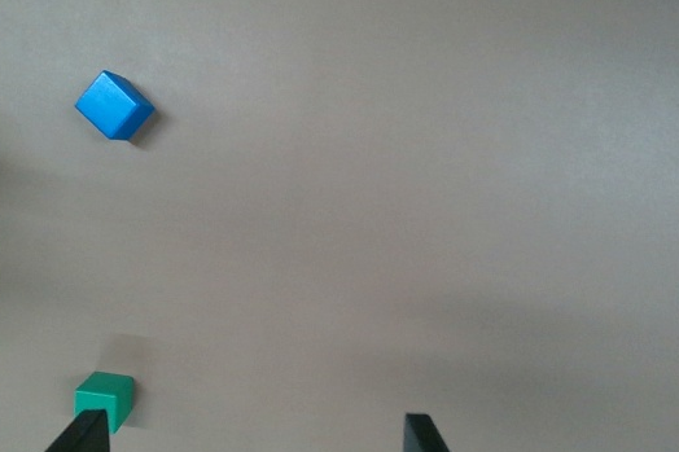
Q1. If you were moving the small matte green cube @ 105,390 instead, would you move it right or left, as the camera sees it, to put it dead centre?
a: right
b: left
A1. a

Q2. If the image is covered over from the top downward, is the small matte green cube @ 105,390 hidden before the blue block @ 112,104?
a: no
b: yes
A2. a

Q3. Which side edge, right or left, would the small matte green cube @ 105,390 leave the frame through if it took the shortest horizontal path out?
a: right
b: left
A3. b

